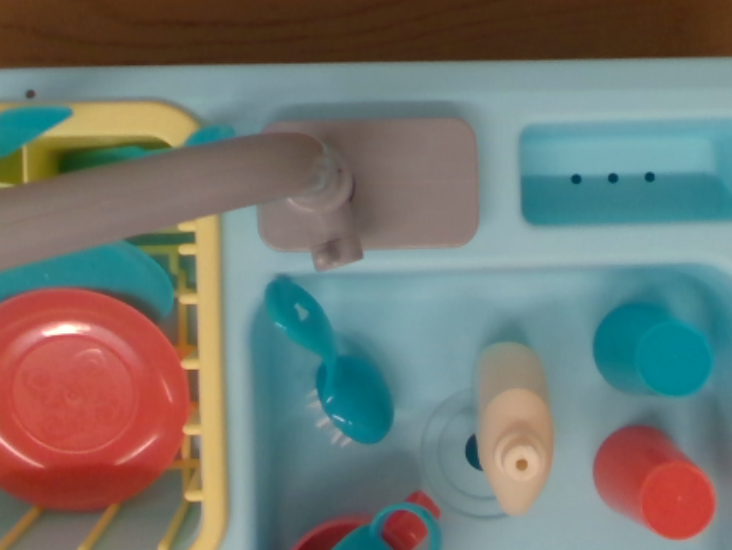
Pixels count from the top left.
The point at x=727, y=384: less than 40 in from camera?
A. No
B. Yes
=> B. Yes
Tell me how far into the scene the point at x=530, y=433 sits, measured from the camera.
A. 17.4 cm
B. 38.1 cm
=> B. 38.1 cm
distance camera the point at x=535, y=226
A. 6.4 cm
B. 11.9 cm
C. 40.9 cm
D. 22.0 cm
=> C. 40.9 cm
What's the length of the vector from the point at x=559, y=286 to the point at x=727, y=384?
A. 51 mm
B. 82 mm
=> B. 82 mm
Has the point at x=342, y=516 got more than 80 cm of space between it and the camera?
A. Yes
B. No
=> B. No
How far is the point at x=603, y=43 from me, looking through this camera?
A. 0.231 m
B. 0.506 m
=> B. 0.506 m
